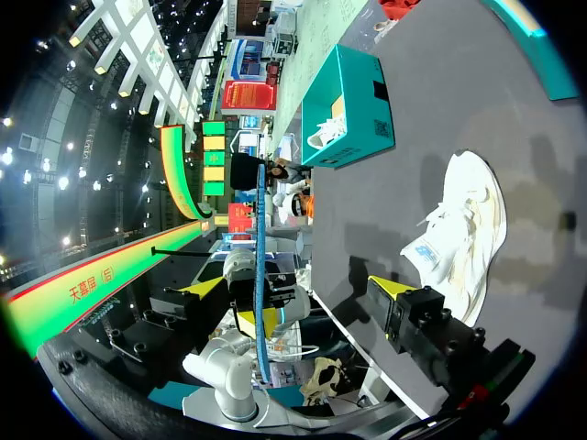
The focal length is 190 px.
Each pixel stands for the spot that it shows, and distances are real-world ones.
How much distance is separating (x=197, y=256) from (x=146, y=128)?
4.967m

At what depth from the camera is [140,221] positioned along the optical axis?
4.848 m

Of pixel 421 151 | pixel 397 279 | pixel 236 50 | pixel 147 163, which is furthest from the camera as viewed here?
pixel 236 50

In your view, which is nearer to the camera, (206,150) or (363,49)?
(363,49)

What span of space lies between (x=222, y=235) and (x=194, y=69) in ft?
23.922

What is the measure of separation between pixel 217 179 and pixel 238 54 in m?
5.231

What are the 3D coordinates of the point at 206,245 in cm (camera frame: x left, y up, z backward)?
(372.7, -142.5, -729.2)

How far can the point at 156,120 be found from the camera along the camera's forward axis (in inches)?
193.31

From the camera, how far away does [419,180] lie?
345mm

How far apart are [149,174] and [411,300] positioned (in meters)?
7.323

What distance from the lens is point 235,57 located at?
18.647ft

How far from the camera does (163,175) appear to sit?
19.722ft

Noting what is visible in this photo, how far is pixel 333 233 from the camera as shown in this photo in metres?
0.780

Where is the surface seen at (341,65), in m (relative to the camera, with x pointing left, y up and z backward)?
(-0.109, 0.359, -0.374)

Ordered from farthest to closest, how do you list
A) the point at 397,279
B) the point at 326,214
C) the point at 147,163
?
1. the point at 147,163
2. the point at 326,214
3. the point at 397,279

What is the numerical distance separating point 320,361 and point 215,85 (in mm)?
9307

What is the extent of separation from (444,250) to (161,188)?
25.842 ft

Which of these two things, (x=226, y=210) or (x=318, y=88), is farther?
(x=226, y=210)

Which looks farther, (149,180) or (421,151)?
(149,180)

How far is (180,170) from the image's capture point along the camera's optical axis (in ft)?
19.268

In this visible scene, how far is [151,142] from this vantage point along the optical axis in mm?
4959

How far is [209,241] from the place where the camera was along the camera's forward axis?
745.4cm

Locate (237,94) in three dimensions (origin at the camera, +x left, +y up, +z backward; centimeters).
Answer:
(229.8, 439.4, -619.6)
